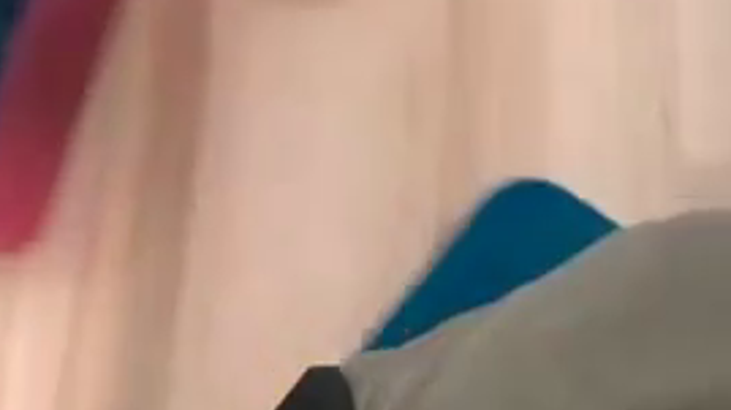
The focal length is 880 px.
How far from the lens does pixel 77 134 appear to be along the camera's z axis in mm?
427

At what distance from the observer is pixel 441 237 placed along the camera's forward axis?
1.214 feet

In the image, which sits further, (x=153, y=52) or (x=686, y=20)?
(x=153, y=52)

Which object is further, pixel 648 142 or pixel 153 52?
pixel 153 52

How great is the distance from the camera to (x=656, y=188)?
1.175 ft

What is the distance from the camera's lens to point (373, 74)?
40.3 centimetres

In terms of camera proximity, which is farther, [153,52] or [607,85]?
[153,52]

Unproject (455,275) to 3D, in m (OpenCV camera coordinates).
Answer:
(0.029, 0.024, 0.298)

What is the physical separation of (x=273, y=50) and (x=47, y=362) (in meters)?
0.180

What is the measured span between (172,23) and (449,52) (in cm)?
14.0

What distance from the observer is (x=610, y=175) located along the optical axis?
364 mm

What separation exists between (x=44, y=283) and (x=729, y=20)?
1.049ft

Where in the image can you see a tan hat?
[710,362]

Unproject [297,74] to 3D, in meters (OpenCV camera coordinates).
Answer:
(-0.032, -0.060, 0.411)

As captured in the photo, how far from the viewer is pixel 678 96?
1.212 ft

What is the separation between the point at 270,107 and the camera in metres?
0.409

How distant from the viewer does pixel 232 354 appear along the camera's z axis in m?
0.372
